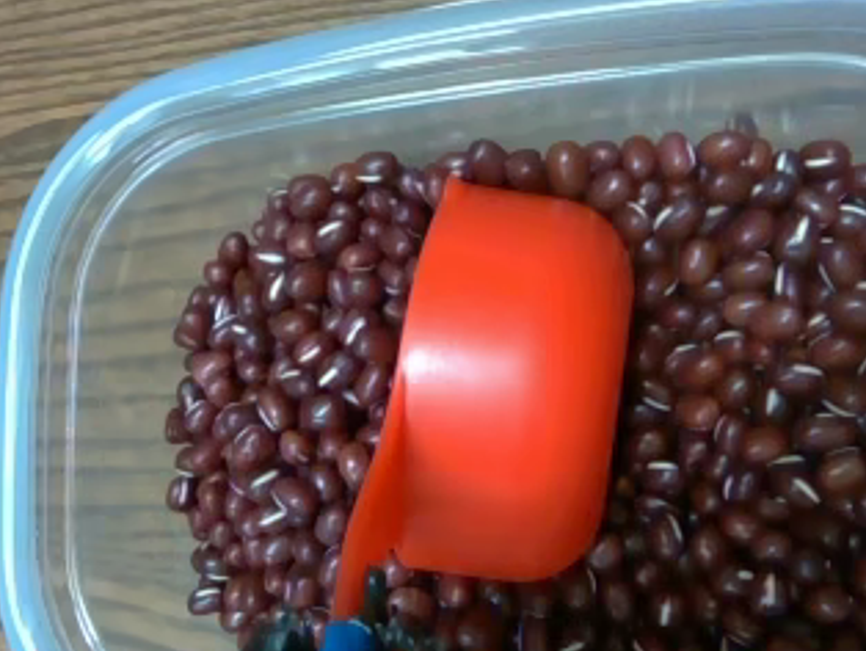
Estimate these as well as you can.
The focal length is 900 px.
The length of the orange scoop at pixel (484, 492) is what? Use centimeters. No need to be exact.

6 cm.

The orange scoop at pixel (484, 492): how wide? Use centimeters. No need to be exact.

About 3 cm.

